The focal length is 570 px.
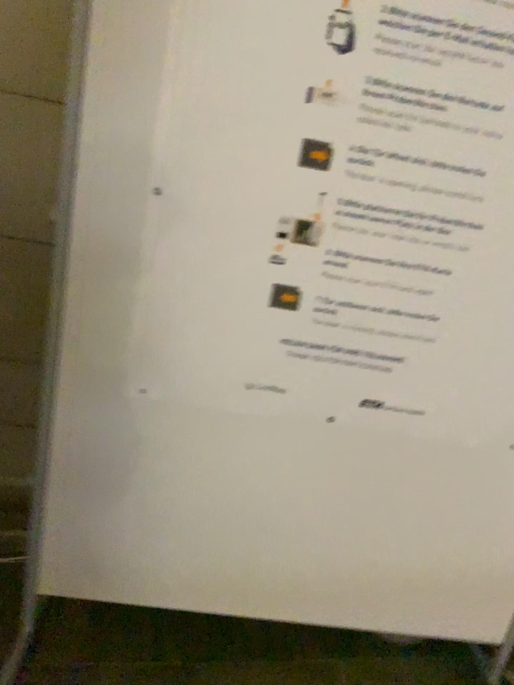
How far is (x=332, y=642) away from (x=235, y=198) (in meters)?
1.25

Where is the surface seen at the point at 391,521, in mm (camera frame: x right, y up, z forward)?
(321, -446, 1349)

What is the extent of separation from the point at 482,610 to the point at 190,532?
784 millimetres

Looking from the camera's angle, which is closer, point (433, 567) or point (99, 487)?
point (99, 487)

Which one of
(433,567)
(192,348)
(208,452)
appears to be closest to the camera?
(192,348)

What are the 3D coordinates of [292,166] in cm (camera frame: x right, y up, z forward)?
(7, 33, 110)

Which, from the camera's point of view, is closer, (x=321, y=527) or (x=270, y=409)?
(x=270, y=409)

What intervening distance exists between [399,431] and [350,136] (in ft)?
2.10

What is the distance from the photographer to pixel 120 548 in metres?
1.33

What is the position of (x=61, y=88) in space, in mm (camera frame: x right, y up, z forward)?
(-534, 678, 1554)

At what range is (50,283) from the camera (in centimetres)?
115

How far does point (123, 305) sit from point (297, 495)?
589mm

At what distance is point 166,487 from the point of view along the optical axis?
1292mm

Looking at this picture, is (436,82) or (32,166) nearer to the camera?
(436,82)

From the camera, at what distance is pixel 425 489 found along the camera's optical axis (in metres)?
1.33

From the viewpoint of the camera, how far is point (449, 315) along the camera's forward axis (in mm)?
1202

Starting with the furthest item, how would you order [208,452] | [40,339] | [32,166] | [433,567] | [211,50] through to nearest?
[40,339] > [32,166] > [433,567] > [208,452] > [211,50]

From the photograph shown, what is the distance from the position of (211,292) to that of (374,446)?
513 mm

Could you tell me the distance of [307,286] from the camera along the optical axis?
1.16 metres

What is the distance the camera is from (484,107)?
3.61ft

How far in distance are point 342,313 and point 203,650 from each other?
3.20 feet

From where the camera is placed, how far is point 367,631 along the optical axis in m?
1.59

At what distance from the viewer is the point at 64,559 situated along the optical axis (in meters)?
1.34
